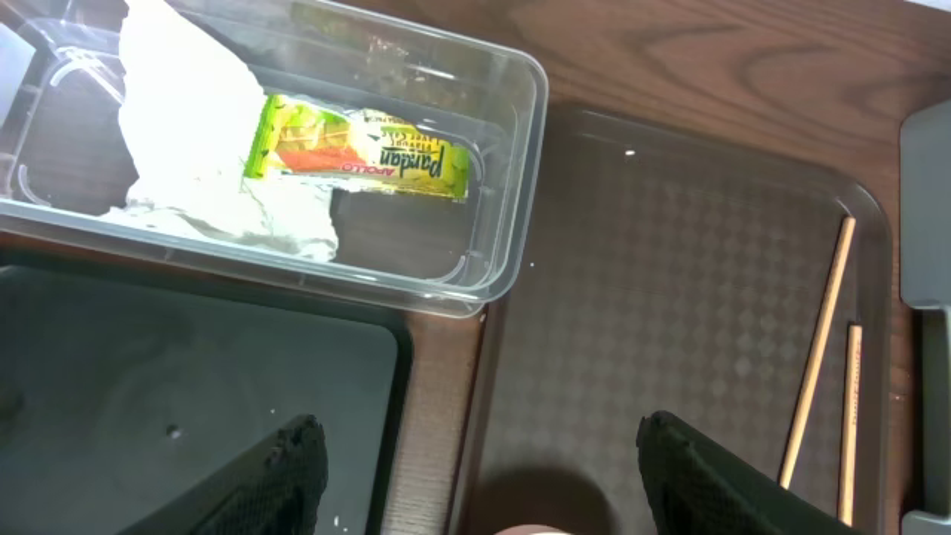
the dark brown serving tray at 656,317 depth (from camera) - 34.7 cm.
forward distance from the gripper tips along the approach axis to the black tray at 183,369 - 16.9 cm.
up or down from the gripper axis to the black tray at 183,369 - Down.
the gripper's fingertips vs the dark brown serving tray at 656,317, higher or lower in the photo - Lower.
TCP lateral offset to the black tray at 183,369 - 18.4 cm to the left.
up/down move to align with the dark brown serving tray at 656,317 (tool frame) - 11.2 cm down.
